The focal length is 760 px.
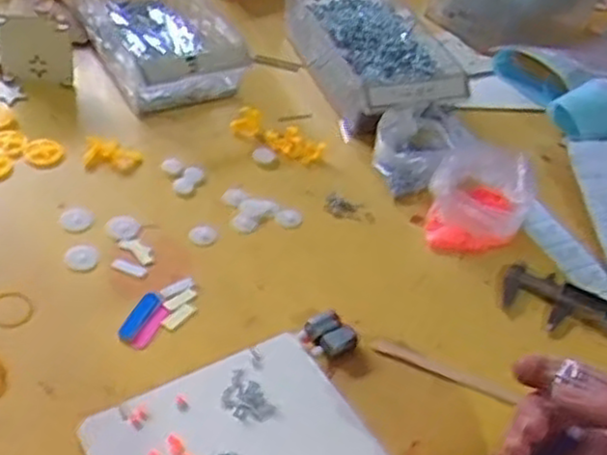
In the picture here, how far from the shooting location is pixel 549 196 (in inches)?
30.11

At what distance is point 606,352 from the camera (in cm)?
64.3

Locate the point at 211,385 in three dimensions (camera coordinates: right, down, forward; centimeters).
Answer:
(-6.7, 11.5, 55.5)

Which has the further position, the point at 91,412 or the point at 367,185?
the point at 367,185

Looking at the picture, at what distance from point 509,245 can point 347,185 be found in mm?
163

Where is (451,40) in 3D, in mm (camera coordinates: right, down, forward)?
(189, -239, 980)

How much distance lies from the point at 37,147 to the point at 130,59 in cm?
17.9

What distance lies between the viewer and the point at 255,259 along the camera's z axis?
66.5cm

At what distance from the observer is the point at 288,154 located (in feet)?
2.58

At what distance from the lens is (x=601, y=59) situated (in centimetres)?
85.4

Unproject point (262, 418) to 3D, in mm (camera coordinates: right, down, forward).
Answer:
(-29, 137, 543)

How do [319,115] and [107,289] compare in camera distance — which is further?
[319,115]

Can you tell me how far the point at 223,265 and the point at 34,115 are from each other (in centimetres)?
28.8

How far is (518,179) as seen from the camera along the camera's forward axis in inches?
27.68

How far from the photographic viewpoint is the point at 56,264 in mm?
629

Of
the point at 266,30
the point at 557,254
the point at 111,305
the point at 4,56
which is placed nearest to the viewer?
the point at 111,305

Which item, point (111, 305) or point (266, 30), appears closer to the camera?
point (111, 305)

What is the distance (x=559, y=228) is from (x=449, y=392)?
246mm

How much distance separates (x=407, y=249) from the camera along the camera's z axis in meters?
0.71

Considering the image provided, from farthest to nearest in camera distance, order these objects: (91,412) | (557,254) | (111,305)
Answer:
(557,254) → (111,305) → (91,412)

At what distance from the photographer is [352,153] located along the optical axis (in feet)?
2.58

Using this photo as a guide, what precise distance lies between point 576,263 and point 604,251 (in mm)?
34

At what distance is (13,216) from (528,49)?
24.31 inches
